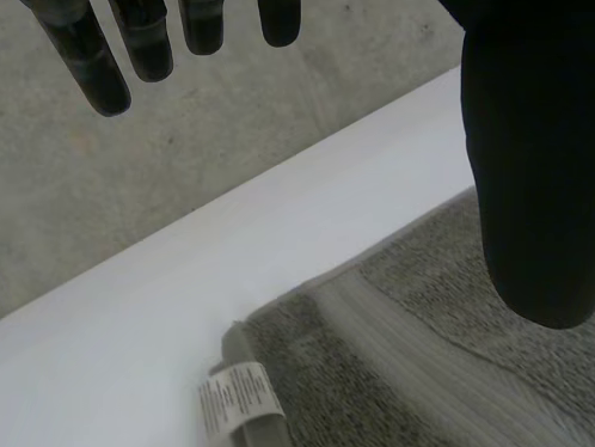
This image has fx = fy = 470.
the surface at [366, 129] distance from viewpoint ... 665 mm
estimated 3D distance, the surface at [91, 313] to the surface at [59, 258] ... 165 mm
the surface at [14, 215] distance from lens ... 586 mm
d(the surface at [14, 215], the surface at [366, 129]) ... 476 mm
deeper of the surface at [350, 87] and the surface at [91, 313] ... The surface at [350, 87]
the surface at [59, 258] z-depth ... 617 mm
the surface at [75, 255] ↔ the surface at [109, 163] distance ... 132 mm
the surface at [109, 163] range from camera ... 609 mm
